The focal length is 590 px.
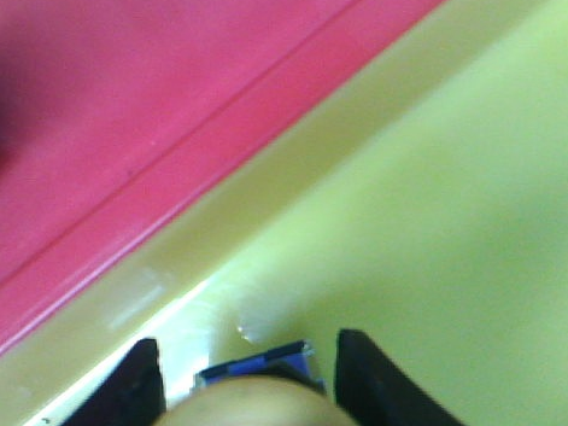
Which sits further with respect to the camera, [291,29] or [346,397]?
[291,29]

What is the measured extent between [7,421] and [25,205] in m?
0.061

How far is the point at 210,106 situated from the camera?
17.3 cm

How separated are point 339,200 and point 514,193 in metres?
0.047

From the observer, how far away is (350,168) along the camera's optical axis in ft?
0.557

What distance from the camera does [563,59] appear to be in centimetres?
17.2

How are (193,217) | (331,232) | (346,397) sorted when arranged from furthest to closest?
(331,232), (193,217), (346,397)

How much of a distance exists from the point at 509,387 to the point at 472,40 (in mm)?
94

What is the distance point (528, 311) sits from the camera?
0.162 metres

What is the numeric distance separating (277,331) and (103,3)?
113mm

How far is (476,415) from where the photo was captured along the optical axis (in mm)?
159

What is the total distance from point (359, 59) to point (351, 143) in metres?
0.029

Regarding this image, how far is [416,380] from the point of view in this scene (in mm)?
161

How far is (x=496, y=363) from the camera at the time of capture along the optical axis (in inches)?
6.32

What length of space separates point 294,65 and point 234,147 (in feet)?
0.081

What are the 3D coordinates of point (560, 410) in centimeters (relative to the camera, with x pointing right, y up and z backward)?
(7.0, -5.1, -15.8)

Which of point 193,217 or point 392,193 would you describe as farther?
point 392,193

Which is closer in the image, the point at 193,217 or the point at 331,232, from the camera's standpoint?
the point at 193,217

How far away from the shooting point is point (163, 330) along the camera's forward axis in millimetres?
166

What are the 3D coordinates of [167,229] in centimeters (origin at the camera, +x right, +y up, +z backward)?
(-2.9, -0.4, -14.3)

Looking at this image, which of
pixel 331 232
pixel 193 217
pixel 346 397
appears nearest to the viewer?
pixel 346 397

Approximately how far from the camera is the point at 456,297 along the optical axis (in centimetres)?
16.4

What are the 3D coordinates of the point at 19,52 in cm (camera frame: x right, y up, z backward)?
(-8.2, 5.0, -18.1)
